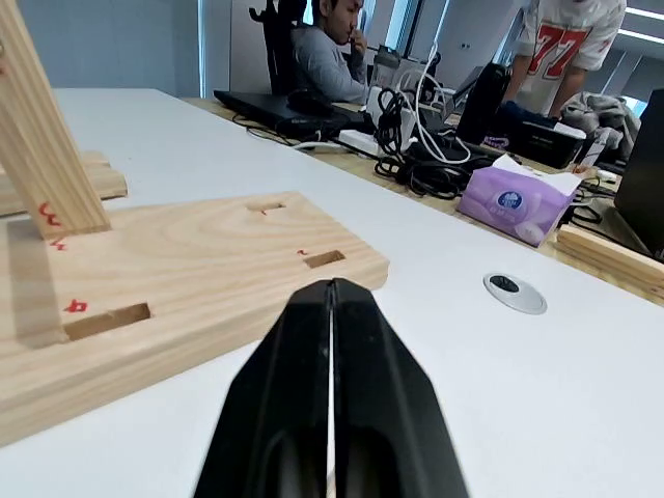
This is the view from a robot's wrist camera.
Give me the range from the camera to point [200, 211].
9.8 inches
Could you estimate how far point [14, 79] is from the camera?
5.7 inches
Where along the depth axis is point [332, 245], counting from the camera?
9.8 inches
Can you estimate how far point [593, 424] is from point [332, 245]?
8.1 inches
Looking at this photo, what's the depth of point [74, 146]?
7.0 inches
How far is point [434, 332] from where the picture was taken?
9.2 inches
